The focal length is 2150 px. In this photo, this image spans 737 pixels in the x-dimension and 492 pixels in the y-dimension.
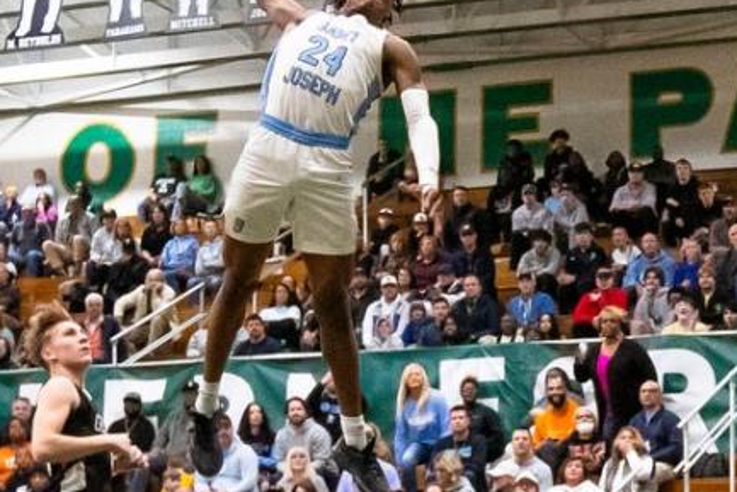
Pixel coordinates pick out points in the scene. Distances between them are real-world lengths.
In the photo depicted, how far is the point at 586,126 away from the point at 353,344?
21.7 meters

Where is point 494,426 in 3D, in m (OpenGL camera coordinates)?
(1.03, -1.48, -17.65)

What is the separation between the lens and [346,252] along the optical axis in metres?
8.59

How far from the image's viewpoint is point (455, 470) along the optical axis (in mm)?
16840

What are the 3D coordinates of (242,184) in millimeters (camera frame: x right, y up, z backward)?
(-499, 243, -8519)

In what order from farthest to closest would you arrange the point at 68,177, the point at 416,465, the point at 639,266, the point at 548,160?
1. the point at 68,177
2. the point at 548,160
3. the point at 639,266
4. the point at 416,465

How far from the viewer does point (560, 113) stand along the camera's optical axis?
30.5 meters

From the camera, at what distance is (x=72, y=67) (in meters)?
31.7

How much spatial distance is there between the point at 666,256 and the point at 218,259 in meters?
5.20

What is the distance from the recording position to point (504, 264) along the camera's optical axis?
24367mm

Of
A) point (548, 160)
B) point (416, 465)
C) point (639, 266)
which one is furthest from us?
point (548, 160)

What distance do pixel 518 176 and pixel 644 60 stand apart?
4145 mm

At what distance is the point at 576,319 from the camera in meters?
20.4

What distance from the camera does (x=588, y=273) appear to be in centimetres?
2194

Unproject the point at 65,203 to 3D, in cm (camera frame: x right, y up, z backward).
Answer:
(-446, 63, -3159)

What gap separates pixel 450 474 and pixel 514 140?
12.8m

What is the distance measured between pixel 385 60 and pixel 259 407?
10199 mm

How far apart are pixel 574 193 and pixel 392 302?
17.2 feet

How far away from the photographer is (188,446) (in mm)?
18698

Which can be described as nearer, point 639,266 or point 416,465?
point 416,465

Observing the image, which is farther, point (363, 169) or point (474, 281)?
point (363, 169)

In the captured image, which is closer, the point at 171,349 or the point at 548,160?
the point at 171,349

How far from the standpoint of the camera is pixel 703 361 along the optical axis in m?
17.8
